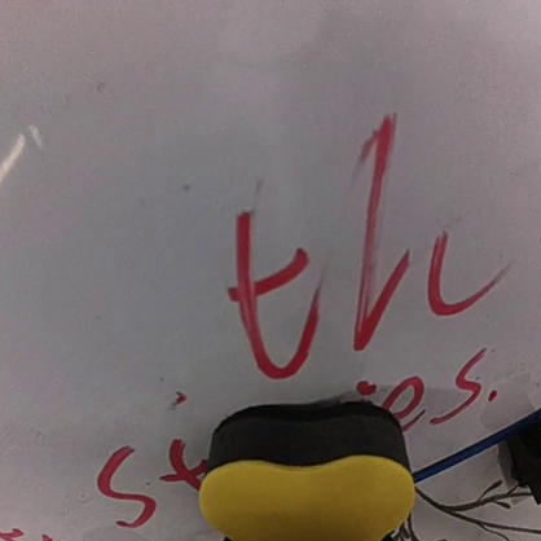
Suppose the picture is rotated 270 degrees clockwise. Is the whiteboard at column 175, row 214 then in the top or bottom half? Answer: bottom
Turn this picture through a half turn: is the blue strip at column 425, row 473 then on the left or right of it? Answer: left
